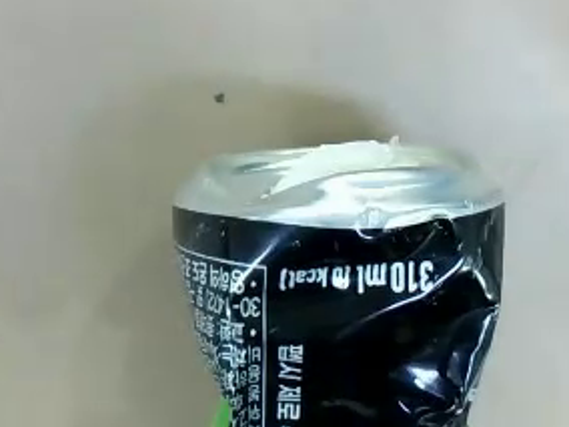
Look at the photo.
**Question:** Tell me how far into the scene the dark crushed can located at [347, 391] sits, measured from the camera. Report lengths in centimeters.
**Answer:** around 9.9 cm

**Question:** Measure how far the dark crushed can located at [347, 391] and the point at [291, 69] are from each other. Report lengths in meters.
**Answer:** around 0.080 m

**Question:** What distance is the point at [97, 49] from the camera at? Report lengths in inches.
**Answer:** around 5.9 in

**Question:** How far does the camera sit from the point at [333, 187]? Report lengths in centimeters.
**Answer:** around 10.2 cm

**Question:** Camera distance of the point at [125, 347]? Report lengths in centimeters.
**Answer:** around 16.5 cm

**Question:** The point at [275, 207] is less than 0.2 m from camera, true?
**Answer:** yep

